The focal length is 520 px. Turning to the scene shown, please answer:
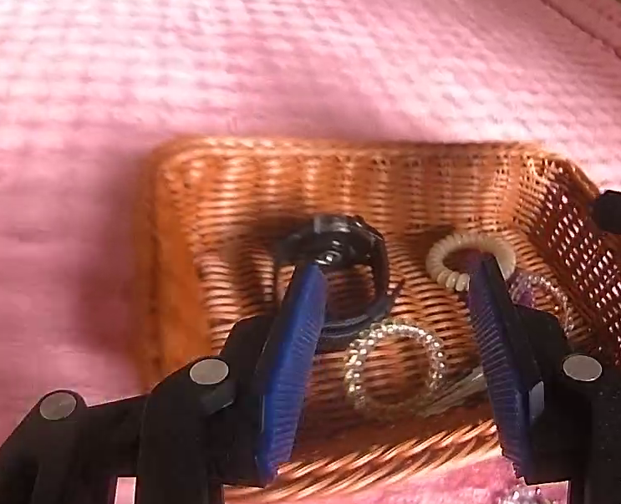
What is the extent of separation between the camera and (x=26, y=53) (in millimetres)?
397

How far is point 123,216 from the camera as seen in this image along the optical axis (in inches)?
11.91

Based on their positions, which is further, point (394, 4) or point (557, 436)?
point (394, 4)

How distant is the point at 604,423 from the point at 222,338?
209 mm

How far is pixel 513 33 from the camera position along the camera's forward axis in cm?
67.5

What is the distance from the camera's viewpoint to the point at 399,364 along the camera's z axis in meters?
0.26

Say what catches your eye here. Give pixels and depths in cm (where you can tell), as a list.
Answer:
- sparkly bracelet (395, 370)
- black watch (345, 245): 26.7 cm
- cream spiral hair tie (470, 257)
- brown wicker basket (617, 262): 28.9 cm

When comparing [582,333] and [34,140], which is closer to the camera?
[582,333]

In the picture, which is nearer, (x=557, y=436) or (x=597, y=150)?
(x=557, y=436)

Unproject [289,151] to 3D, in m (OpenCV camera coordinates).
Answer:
(-0.012, -0.056, 0.288)

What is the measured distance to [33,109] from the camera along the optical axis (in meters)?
0.35

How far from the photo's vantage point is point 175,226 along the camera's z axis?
0.26 metres

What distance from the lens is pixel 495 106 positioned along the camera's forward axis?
19.53 inches

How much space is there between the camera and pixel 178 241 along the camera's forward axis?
0.26 m

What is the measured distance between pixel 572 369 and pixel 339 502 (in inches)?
6.73

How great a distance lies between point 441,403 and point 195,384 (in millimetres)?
186

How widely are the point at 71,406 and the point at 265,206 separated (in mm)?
228

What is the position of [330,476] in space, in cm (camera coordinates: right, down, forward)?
(0.4, 7.9, 16.8)
